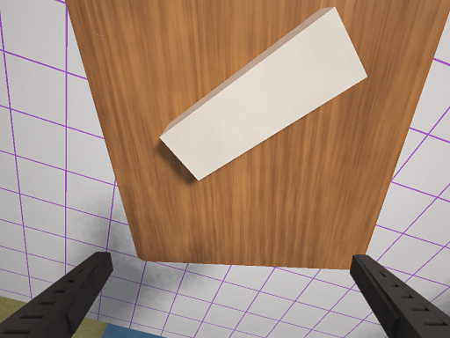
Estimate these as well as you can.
From the hand's current position, the block at (267, 94) is to the right.
According to the wrist camera, point (430, 126) sits relative to the claw's center line at 3 centimetres up.
The in-plane displacement between the gripper axis and point (149, 268) amounts to 11 centimetres to the left and 18 centimetres down.
To center point (309, 314) on the tool axis, the gripper moves 12 centimetres to the right and 27 centimetres down.
Relative to the gripper, point (430, 126) is on the right.
Ignoring sideways offset, the block at (267, 94) is ahead of the fingertips along the approach axis by 12 centimetres.
The axial distance from the jaws to point (309, 314) is 21 centimetres.
